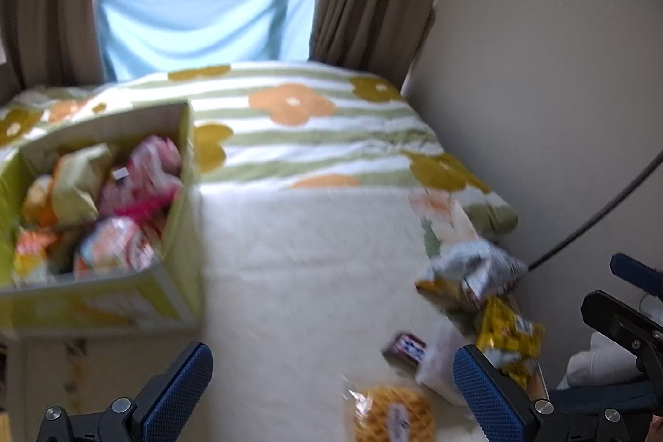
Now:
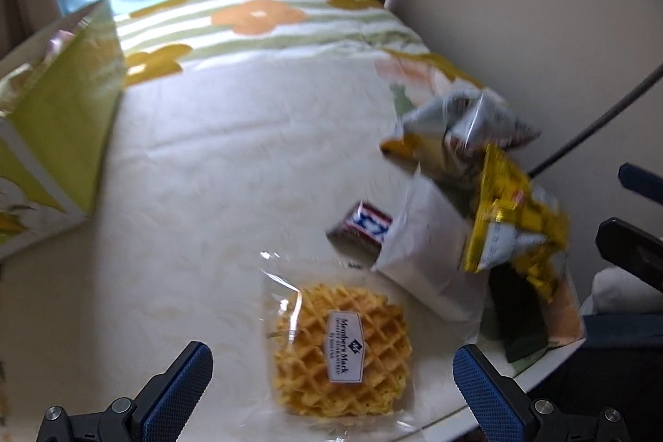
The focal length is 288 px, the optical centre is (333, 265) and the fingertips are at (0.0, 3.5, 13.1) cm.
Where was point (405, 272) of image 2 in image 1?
[435, 382]
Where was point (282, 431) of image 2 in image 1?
out of view
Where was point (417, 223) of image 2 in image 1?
[442, 351]
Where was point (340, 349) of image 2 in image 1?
[395, 425]
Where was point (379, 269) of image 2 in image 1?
[421, 381]
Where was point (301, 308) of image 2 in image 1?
[372, 403]
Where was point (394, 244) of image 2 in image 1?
[429, 365]
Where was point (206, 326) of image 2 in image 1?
[305, 413]
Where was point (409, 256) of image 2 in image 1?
[438, 373]
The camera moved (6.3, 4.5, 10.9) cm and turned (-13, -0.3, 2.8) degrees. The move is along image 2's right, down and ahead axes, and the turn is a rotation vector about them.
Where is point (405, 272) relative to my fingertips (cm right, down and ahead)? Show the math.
In image 1: (435, 382)
Lens distortion: too large to triangulate
Depth by eye ~ 17.3 cm
Right of the camera = (x - centre x) * depth / focal length = (405 - 333) * 17.3 / 288 = 4.3 cm
Down from the camera = (y - centre y) * depth / focal length = (272 - 265) * 17.3 / 288 = 0.4 cm
Offset = (right, down, depth) - fingertips = (4.3, 0.4, 17.3) - (0.0, 3.5, 13.1) = (4.3, -3.1, 4.2) cm
If I closed now, would that point be between the fingertips? no
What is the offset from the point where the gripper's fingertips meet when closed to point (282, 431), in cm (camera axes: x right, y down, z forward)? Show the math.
In image 1: out of view, so can't triangulate
Depth by eye ~ 15.7 cm
Right of the camera ~ -3.2 cm
Down from the camera ~ 10.4 cm
Offset = (right, down, depth) - fingertips = (-3.2, 10.4, 15.7) - (0.0, 3.5, 13.1) = (-3.2, 6.9, 2.6) cm
If I closed now, would that point be between the fingertips? no
